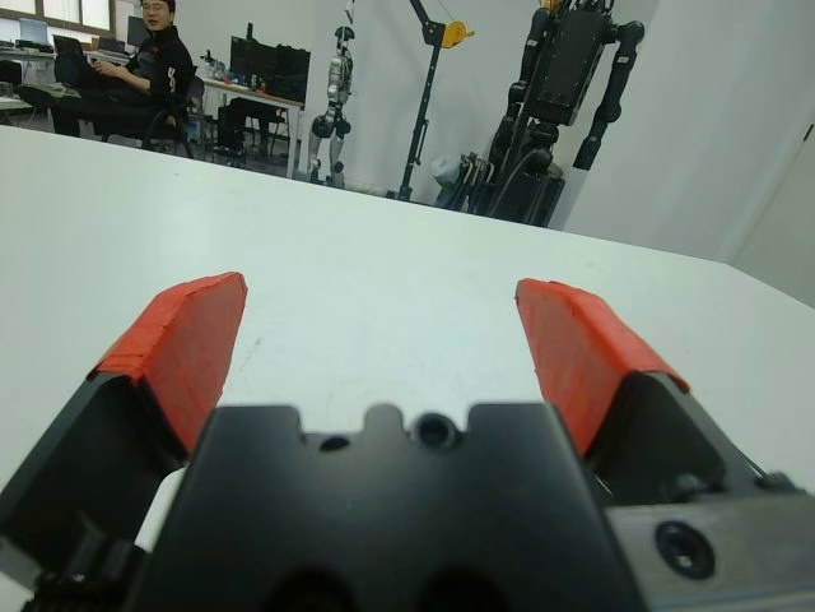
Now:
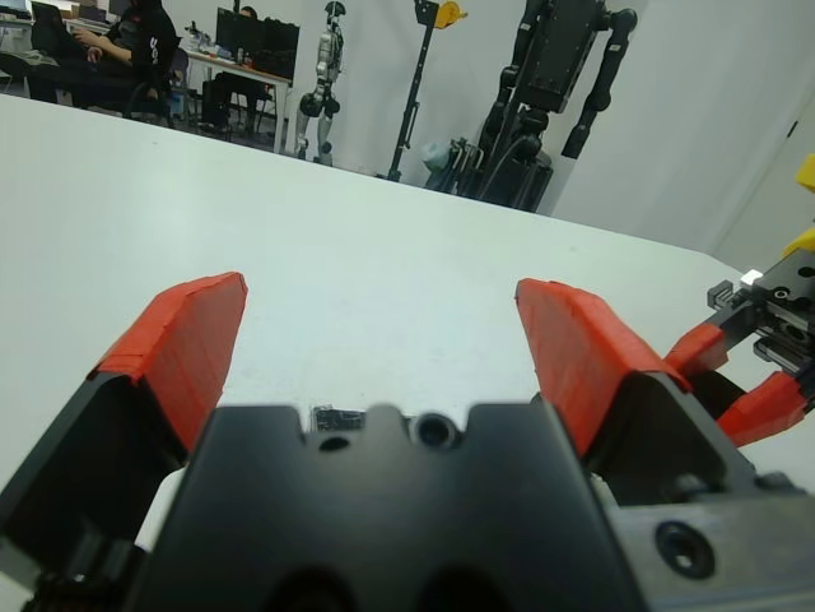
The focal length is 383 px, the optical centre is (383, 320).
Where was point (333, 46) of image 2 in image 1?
[343, 69]
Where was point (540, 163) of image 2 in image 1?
[552, 175]
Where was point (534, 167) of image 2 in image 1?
[545, 179]
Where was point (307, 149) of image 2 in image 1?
[320, 169]
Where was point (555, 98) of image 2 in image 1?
[565, 111]
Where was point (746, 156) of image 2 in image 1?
[763, 162]
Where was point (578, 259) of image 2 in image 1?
[591, 272]
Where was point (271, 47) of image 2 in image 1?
[284, 73]
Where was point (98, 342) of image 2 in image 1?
hidden
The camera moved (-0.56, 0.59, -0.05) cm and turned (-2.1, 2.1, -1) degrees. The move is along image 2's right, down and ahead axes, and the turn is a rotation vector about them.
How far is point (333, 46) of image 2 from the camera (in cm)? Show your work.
Match in image 1: (343, 69)
Lens distortion: small
Corrected for the turn = (343, 69) rotated by (2.1, -2.1, 1) degrees = (332, 46)
Disparity in x = 332 − 333 = -1 px, too small to triangulate
Estimated depth ≈ 173.0 cm
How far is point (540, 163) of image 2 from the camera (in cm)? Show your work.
Match in image 1: (552, 175)
Lens distortion: small
Corrected for the turn = (552, 175) rotated by (2.1, -2.1, 1) degrees = (540, 164)
Disparity in y = 164 − 163 = 1 px, too small to triangulate
Estimated depth ≈ 170.9 cm
